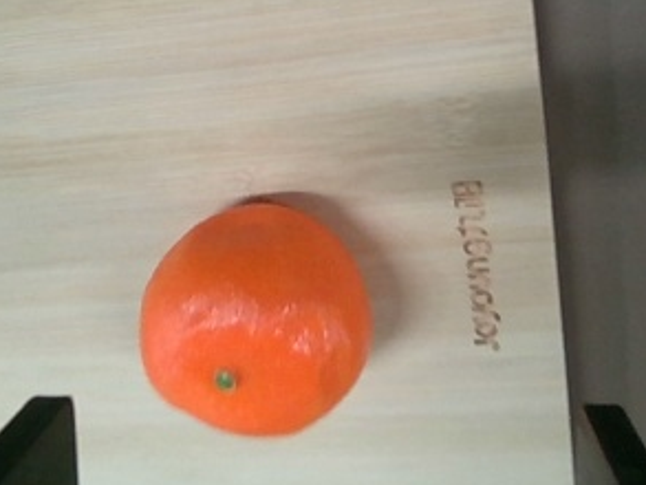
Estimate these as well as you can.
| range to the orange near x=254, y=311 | 25.6 cm |
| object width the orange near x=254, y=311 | 7.3 cm |
